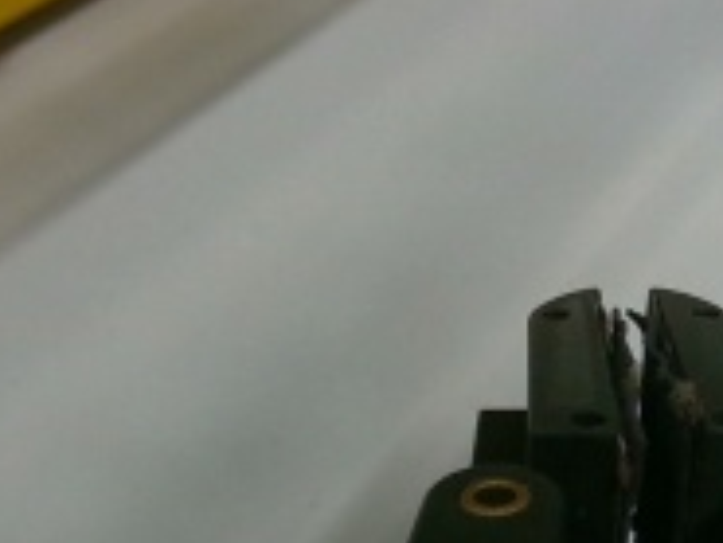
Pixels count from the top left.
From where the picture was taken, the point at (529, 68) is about 0.207 m away.
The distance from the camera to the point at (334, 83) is 0.207 m.
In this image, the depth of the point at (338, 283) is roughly 0.173 m.
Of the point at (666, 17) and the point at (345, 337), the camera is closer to the point at (345, 337).
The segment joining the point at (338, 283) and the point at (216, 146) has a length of 0.046 m.
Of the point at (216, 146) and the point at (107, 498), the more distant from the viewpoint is the point at (216, 146).
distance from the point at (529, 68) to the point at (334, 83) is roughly 0.047 m
